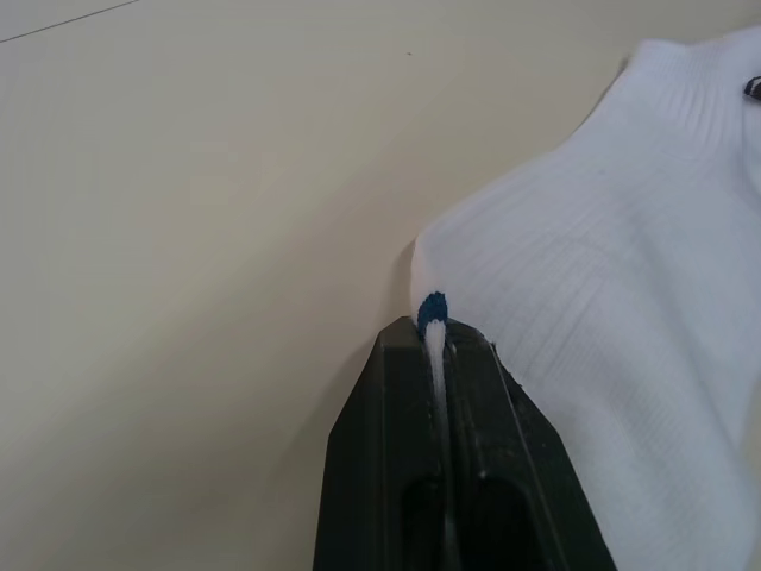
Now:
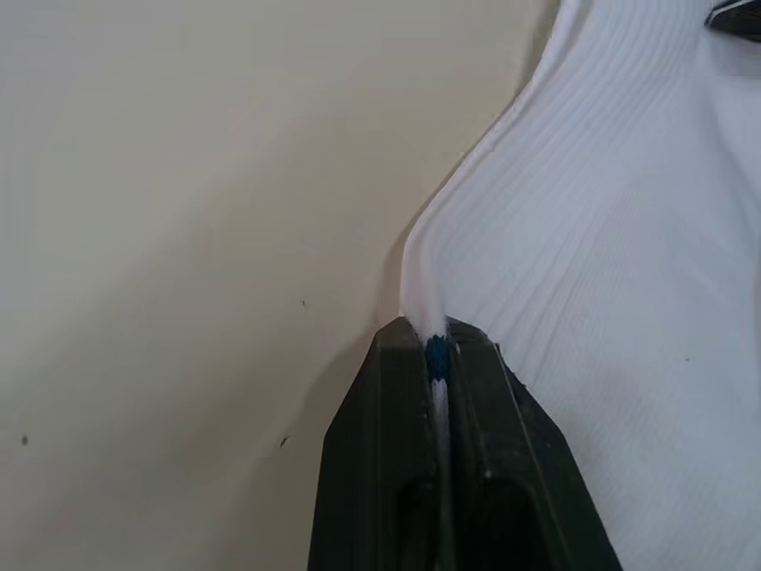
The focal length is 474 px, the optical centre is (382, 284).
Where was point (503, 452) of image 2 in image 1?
on the gripper
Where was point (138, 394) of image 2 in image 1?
out of view
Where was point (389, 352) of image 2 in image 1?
on the gripper
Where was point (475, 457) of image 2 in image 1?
on the gripper
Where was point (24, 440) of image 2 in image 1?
out of view
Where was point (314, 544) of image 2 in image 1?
on the gripper
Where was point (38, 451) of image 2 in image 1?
out of view
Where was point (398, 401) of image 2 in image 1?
on the gripper
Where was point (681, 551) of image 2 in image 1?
out of view
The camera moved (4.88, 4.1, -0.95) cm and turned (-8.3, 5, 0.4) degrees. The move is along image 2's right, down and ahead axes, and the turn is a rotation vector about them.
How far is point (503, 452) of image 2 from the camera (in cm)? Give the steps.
In image 1: it moves with the camera, so can't triangulate
Depth by eye ≈ 6.0 cm
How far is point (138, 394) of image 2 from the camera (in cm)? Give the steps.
In image 1: out of view, so can't triangulate
Depth by eye ≈ 9.0 cm
